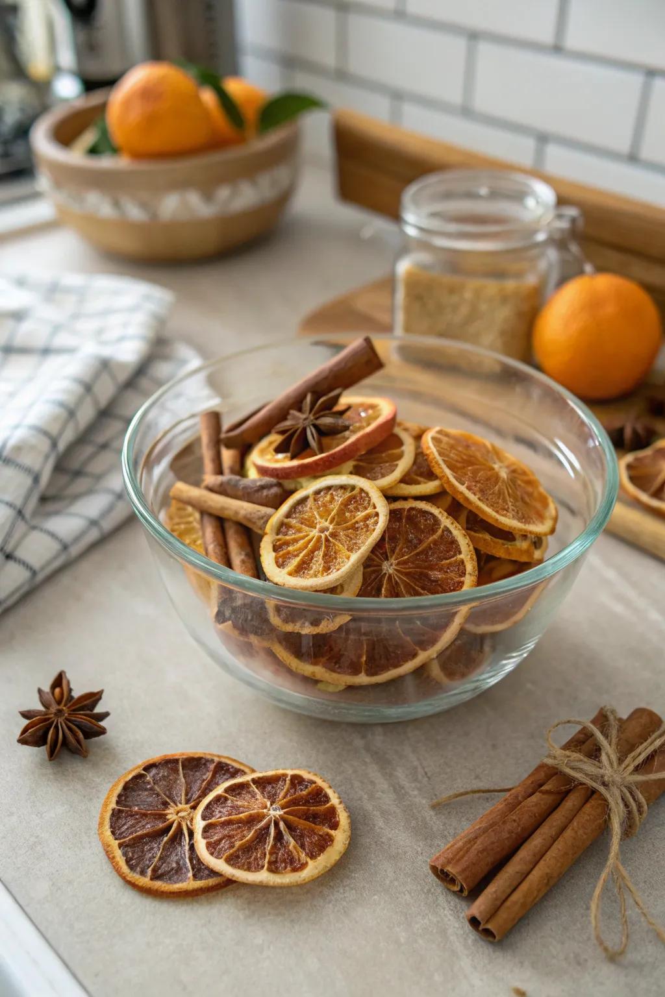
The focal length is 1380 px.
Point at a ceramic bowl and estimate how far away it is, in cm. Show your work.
Pixel: (163, 189)
Edges: (39, 176), (286, 202)
Span in the image = sqrt((286 - 39)**2 + (202 - 176)**2) = 248 px
Real span ~ 17.0 cm
Depth = focal length * real span / span in the image = 1380 * 17.0 / 248 = 94.6 cm
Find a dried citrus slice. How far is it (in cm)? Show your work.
Pixel: (368, 649)
Edges: (282, 661), (458, 631)
Span in the image = sqrt((458 - 282)**2 + (661 - 631)**2) = 179 px
Real span ~ 7.1 cm
Depth = focal length * real span / span in the image = 1380 * 7.1 / 179 = 54.7 cm
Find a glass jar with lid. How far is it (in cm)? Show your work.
Pixel: (480, 258)
Edges: (399, 333), (552, 189)
Span in the image = sqrt((552 - 399)**2 + (333 - 189)**2) = 210 px
Real span ~ 12.4 cm
Depth = focal length * real span / span in the image = 1380 * 12.4 / 210 = 81.5 cm
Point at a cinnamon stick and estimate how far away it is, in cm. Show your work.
Pixel: (497, 820)
Edges: (441, 881), (603, 714)
Span in the image = sqrt((603 - 441)**2 + (881 - 714)**2) = 233 px
Real span ~ 9.2 cm
Depth = focal length * real span / span in the image = 1380 * 9.2 / 233 = 54.5 cm
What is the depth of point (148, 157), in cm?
92.6
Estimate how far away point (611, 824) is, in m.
0.549
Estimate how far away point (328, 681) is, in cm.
56.9
